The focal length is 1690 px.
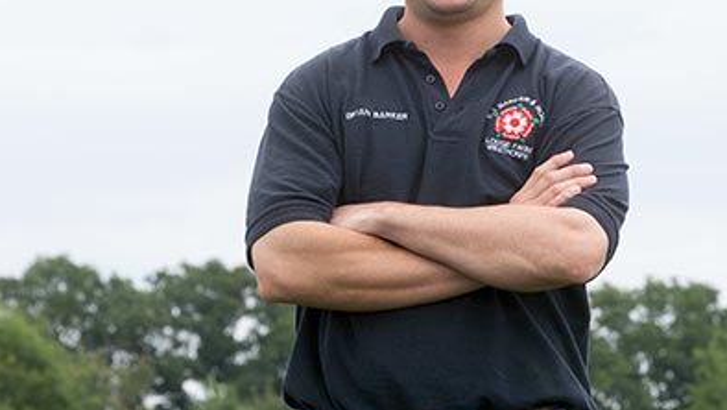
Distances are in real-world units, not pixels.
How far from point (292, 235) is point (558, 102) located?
2.86ft

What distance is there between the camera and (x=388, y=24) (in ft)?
16.4

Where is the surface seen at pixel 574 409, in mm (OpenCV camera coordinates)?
(591, 570, 4696)

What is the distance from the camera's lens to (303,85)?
4.96m

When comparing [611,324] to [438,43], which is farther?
[611,324]

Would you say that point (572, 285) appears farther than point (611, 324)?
No

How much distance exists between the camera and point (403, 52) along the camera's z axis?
4942 millimetres

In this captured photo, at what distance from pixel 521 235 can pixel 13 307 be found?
78136 millimetres

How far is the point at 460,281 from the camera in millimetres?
4613

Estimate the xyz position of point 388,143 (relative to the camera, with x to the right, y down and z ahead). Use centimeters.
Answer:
(7, -18, 485)

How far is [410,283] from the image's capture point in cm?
458

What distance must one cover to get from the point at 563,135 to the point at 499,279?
1.93 feet

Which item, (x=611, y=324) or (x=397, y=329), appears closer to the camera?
(x=397, y=329)

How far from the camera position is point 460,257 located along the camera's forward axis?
4534 millimetres

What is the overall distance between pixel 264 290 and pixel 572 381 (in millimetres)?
913

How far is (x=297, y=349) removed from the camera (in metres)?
4.86

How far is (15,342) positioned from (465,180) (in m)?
62.3

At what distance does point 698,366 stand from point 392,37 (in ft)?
225

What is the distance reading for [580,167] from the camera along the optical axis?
15.8ft

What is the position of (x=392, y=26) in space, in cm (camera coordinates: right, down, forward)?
(9, -52, 499)

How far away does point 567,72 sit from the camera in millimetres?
4964
